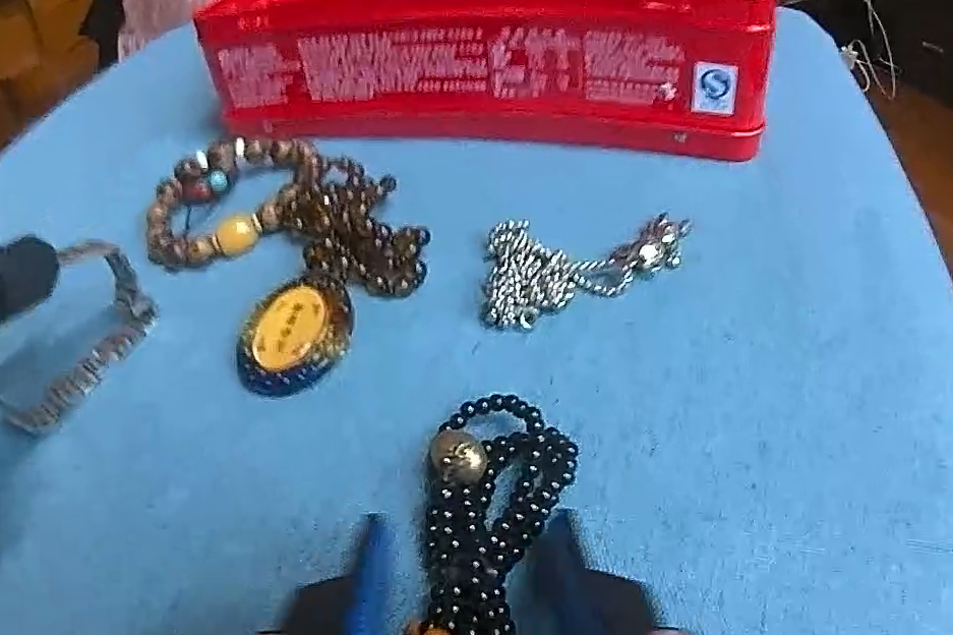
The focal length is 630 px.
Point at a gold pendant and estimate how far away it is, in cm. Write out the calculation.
Position in the image: (294, 335)
Endpoints: (245, 385), (343, 287)
Size in pixels = sqrt((343 - 245)^2 + (385 - 287)^2) = 139 px
True size ≈ 3.9 cm
Depth = focal length * true size / size in pixels = 630 * 3.9 / 139 = 17.7 cm
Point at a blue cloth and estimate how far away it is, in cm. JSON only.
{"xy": [774, 413], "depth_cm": 14.0}
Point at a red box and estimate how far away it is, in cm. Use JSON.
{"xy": [628, 27], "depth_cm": 18.8}
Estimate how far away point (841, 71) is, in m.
0.284
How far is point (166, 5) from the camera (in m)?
1.092
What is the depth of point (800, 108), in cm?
24.8
